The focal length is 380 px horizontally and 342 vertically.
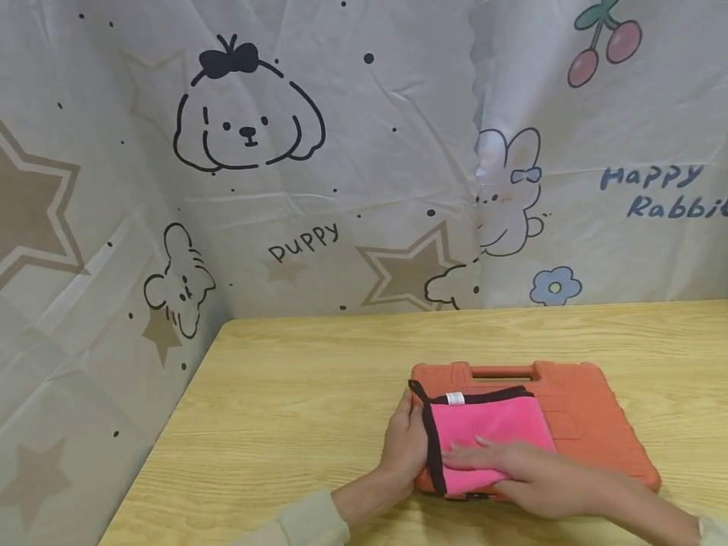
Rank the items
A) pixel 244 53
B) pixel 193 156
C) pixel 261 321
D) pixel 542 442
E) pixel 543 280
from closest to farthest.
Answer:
pixel 542 442 → pixel 244 53 → pixel 193 156 → pixel 543 280 → pixel 261 321

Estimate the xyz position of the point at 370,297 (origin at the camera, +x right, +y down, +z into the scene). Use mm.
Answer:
(13, 53, 740)

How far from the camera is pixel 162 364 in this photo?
23.94 inches

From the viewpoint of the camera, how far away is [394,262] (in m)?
0.695

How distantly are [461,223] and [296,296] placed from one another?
354mm

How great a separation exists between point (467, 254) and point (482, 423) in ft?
1.079

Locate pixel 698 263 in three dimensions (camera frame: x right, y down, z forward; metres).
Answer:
(0.594, -0.018, 0.674)

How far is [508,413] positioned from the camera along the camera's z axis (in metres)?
0.463

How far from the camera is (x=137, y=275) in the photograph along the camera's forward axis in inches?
23.04

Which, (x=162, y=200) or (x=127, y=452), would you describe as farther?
(x=162, y=200)

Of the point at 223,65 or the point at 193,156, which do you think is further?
the point at 193,156

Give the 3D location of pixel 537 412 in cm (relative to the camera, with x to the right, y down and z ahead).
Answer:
(21.1, 18.8, 46.1)

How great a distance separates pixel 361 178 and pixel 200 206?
0.947 ft

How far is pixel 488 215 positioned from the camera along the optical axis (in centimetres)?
64.0

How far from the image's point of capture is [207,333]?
76.1cm

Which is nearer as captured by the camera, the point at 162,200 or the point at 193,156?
the point at 193,156

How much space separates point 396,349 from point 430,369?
12.2 centimetres

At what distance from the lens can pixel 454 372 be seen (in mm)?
560

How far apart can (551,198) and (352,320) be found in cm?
43.9

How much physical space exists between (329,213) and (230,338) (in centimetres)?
35.6

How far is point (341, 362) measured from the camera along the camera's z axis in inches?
26.26

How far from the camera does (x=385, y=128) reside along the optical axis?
22.12 inches

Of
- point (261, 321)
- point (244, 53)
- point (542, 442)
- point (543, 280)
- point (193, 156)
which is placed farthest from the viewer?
point (261, 321)
